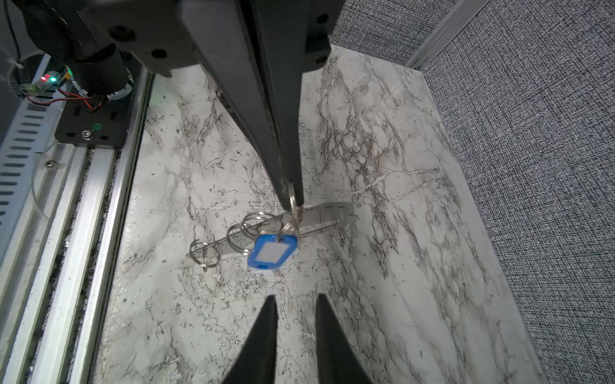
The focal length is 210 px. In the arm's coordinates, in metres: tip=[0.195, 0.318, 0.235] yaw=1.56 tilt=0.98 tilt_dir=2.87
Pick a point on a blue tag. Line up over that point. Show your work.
Blue tag: pixel (270, 253)
Going straight down, the gripper lands at: (236, 302)
Gap right in the picture ~ -0.006 m, ignoring height (the point only appears right of the landing spot because of the viewpoint)
Gap up in the picture ~ 0.025 m
Picture right, in the arm's axes = (cos(yaw), sin(yaw)) = (cos(1.56), sin(1.56)) = (0.011, 1.000)
Picture up, in the arm's axes = (-sin(yaw), cos(yaw)) = (-1.000, 0.011)
Move = gap right * picture right + gap up * picture up = -0.006 * (0.011, 1.000) + 0.025 * (-1.000, 0.011) = (-0.025, -0.006) m
Target = tip + move = (0.195, 0.318) + (-0.025, -0.006) = (0.170, 0.312) m
Length of the move = sqrt((-0.025)**2 + (-0.006)**2) = 0.026 m
Already lined up (within 0.02 m)? 0.026 >= 0.02, so no
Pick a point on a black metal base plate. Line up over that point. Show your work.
Black metal base plate: pixel (107, 122)
Going straight down, the gripper lands at: (236, 302)
Gap right in the picture ~ -0.200 m
Gap up in the picture ~ 0.213 m
Picture right, in the arm's axes = (cos(yaw), sin(yaw)) = (cos(1.56), sin(1.56)) = (0.011, 1.000)
Picture up, in the arm's axes = (-sin(yaw), cos(yaw)) = (-1.000, 0.011)
Move = gap right * picture right + gap up * picture up = -0.200 * (0.011, 1.000) + 0.213 * (-1.000, 0.011) = (-0.215, -0.198) m
Target = tip + move = (0.195, 0.318) + (-0.215, -0.198) = (-0.020, 0.120) m
Length of the move = sqrt((-0.215)**2 + (-0.198)**2) = 0.292 m
Already lined up (within 0.02 m)? 0.292 >= 0.02, so no
